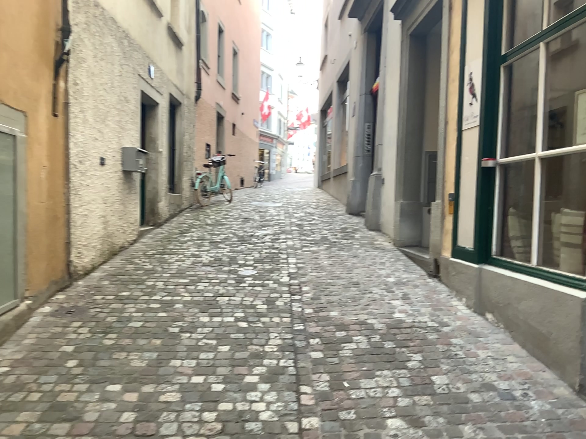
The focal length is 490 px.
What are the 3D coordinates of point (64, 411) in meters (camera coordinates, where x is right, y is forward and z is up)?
(-1.11, 2.43, -0.95)

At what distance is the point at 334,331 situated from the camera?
352 cm

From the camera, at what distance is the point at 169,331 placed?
11.4 feet

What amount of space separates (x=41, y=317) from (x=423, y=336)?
9.16 feet

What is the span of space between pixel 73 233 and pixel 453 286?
3.46 metres

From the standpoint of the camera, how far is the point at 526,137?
3736mm

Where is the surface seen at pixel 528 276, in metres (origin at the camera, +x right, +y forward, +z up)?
(1.54, 3.14, -0.37)

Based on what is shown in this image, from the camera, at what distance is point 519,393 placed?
2609 millimetres

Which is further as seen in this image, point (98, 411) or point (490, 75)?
point (490, 75)

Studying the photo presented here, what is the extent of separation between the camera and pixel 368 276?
4887 millimetres

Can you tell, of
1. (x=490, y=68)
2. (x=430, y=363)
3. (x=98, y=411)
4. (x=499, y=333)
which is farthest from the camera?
(x=490, y=68)

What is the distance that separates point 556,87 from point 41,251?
4.26 metres

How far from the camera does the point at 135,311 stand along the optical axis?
385 cm

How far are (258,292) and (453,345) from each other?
5.90ft

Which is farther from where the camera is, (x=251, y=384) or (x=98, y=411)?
(x=251, y=384)

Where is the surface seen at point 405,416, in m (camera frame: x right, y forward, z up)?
(0.58, 2.43, -0.98)

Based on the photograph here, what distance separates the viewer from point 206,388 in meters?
2.68

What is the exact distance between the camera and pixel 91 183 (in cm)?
491

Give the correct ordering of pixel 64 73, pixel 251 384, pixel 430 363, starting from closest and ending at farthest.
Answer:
pixel 251 384 < pixel 430 363 < pixel 64 73

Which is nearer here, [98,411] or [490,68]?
[98,411]

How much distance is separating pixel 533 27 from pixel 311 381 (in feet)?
9.52

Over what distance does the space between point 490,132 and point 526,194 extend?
1.81 feet

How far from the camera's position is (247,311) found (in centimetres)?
393
